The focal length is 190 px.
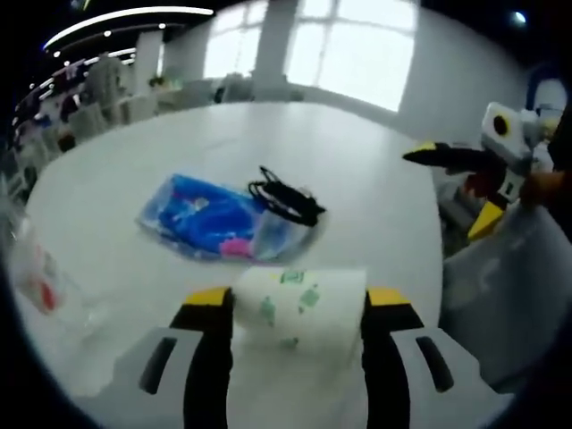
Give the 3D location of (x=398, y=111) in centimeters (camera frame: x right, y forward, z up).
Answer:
(124.9, 178.8, 118.0)

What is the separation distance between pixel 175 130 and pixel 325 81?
2347 mm

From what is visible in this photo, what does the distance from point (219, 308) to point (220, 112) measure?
36.89 inches

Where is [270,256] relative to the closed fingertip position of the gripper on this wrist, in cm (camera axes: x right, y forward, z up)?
(-2.3, 8.0, 0.0)

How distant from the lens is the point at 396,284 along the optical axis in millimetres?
210

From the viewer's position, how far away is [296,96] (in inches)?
97.05

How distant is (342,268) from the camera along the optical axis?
0.222m

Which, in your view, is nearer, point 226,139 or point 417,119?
point 226,139

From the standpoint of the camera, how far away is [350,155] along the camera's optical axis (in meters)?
0.558

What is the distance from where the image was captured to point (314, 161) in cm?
46.7

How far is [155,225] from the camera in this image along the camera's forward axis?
0.622 ft

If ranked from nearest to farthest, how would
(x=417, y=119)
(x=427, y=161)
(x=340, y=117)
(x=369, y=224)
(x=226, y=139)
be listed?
(x=427, y=161)
(x=369, y=224)
(x=226, y=139)
(x=340, y=117)
(x=417, y=119)

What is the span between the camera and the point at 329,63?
196.6 centimetres

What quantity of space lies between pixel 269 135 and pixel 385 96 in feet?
6.710

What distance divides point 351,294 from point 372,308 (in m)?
0.023

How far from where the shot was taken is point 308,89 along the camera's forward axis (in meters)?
2.315

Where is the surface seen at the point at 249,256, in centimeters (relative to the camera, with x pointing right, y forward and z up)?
(-4.7, 19.7, -5.0)

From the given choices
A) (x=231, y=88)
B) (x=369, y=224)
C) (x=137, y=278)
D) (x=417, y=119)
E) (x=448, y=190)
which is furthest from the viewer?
(x=231, y=88)

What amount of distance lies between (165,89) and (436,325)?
369.0 centimetres

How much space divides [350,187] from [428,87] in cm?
222.9

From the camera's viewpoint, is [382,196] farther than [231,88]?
No

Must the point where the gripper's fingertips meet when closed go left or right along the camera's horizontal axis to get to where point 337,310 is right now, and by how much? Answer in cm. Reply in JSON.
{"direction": "right", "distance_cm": 2.8}

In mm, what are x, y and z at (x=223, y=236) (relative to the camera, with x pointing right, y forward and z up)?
(-77, 201, -29)

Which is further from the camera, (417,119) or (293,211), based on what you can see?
(417,119)

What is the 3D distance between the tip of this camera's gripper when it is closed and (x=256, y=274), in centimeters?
2.5

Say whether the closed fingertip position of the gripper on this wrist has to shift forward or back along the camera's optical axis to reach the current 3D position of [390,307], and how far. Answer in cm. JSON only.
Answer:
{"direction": "back", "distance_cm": 4.9}

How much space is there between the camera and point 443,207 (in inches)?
47.89
